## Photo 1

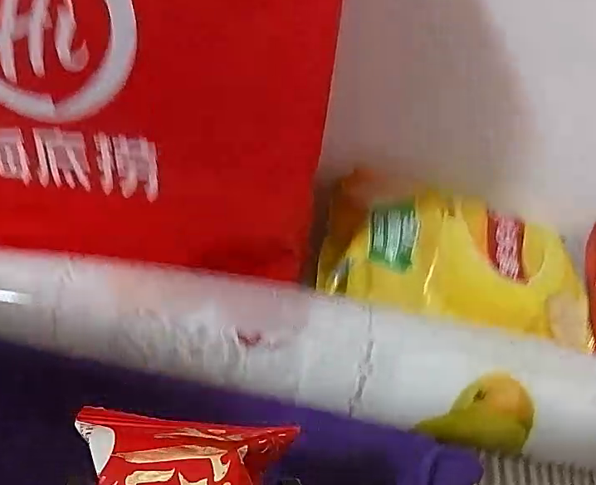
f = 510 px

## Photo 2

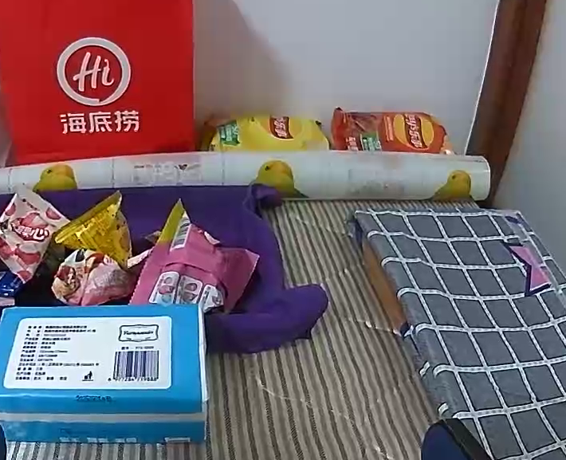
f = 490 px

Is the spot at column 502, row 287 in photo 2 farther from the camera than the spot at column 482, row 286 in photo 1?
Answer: Yes
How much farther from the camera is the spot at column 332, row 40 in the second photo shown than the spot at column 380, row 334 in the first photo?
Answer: 18.0in
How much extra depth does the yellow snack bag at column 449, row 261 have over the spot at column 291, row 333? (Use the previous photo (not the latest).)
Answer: 2.7in
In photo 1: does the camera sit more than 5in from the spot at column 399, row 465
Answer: Yes
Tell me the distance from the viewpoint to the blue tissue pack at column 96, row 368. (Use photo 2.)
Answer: 11.6in
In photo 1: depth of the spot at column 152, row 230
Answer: 8.9in
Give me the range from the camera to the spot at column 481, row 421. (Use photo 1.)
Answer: 7.4in
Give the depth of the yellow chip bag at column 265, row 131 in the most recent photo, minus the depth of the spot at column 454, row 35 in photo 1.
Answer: 14.2in
